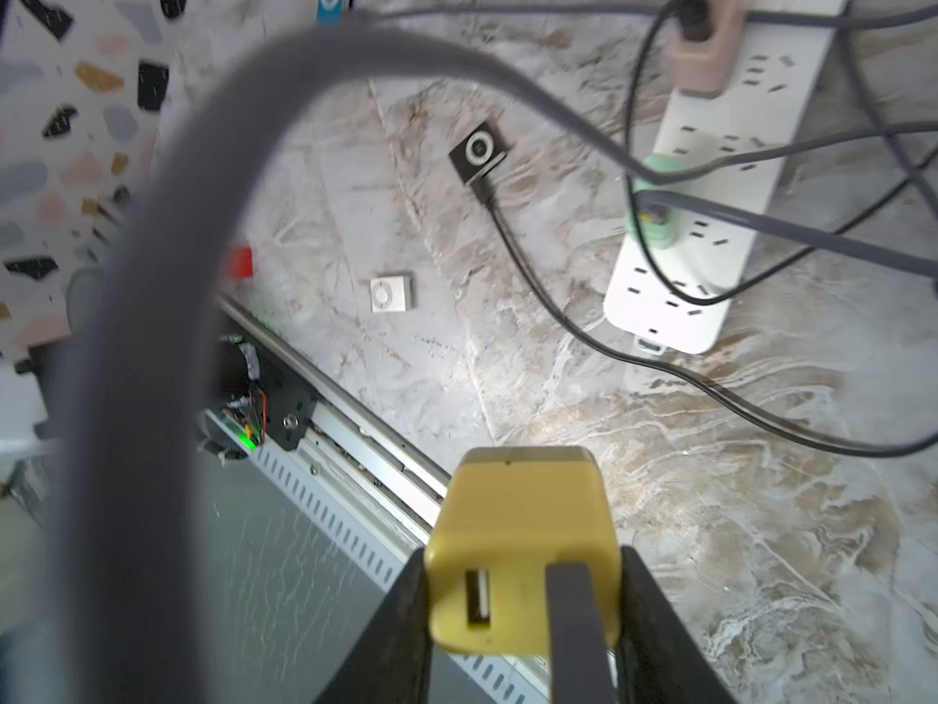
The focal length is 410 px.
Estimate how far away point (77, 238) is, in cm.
52.2
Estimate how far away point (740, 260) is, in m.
0.245
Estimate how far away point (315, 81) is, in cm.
5.5
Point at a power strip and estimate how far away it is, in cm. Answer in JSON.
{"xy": [750, 118], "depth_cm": 23.8}
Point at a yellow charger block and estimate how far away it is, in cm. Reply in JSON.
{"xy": [527, 509], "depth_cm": 8.8}
